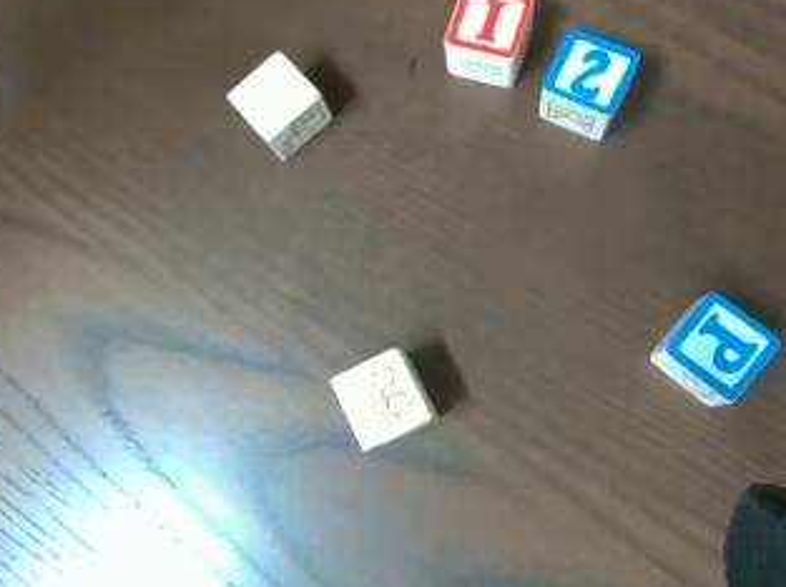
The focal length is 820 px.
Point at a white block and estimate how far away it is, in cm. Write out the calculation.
Pixel: (382, 397)
Opposite edges: (364, 362), (400, 434)
Span in pixels = √((400 - 364)² + (434 - 362)²) = 80 px
Real span ≈ 3.0 cm
Distance = focal length · real span / span in pixels = 820 · 3.0 / 80 = 30.8 cm
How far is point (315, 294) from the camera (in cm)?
35.7
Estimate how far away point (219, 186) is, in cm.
37.7
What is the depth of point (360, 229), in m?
0.359
